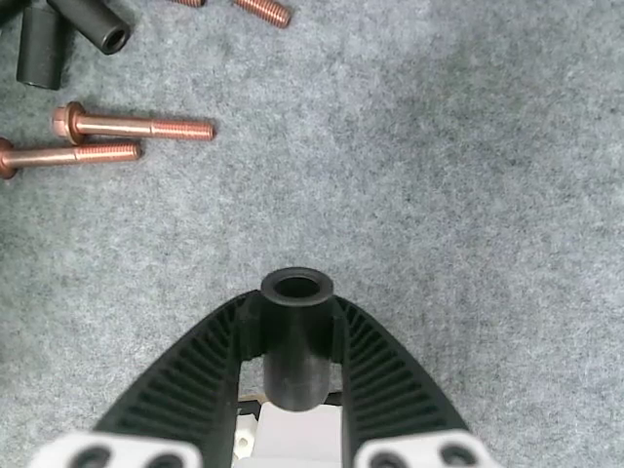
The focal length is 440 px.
larger camera distance the spot at pixel (295, 348) or the spot at pixel (133, 111): The spot at pixel (133, 111).
the spot at pixel (99, 121) z-depth: 215 mm.
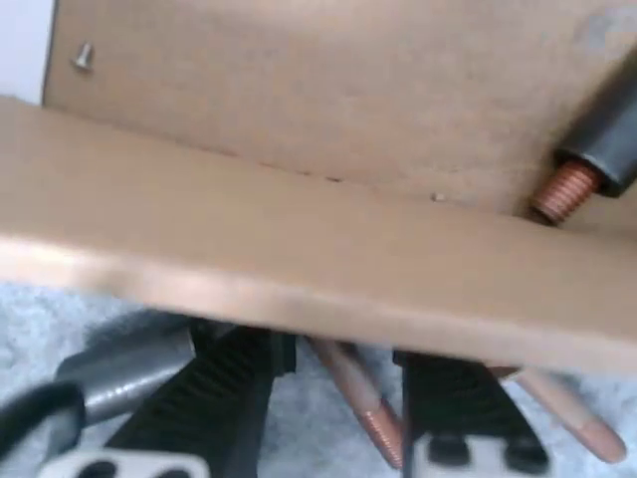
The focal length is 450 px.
larger camera distance the spot at pixel (483, 136) or the spot at pixel (146, 408): The spot at pixel (483, 136).
the dark sleeve at (130, 363) z-depth: 103 mm.
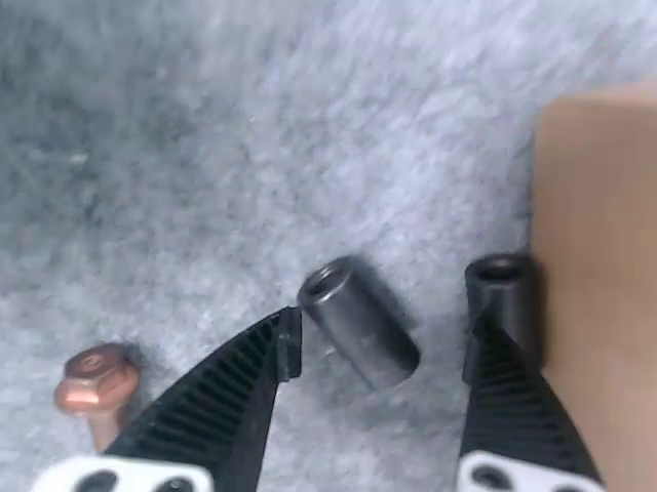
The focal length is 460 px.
larger camera distance the spot at pixel (613, 169) or the black cylindrical sleeve at (359, 326): The black cylindrical sleeve at (359, 326).
the spot at pixel (447, 46) z-depth: 109 mm.
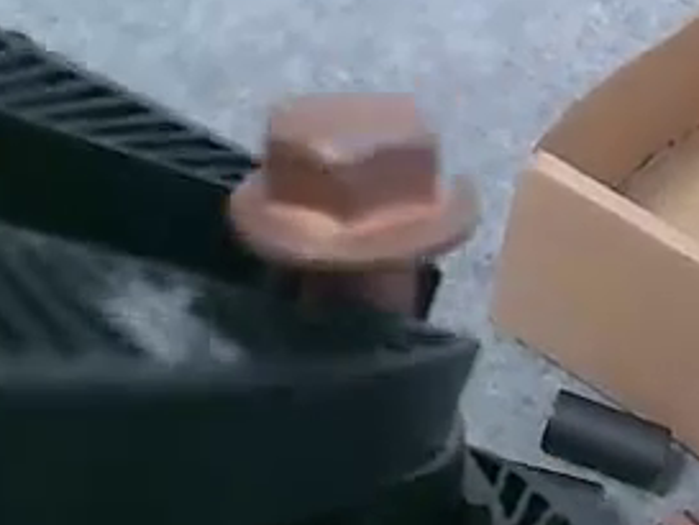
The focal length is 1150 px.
larger camera distance the spot at pixel (80, 195) or the spot at pixel (610, 180): The spot at pixel (610, 180).
the spot at pixel (1, 311) z-depth: 81 mm.
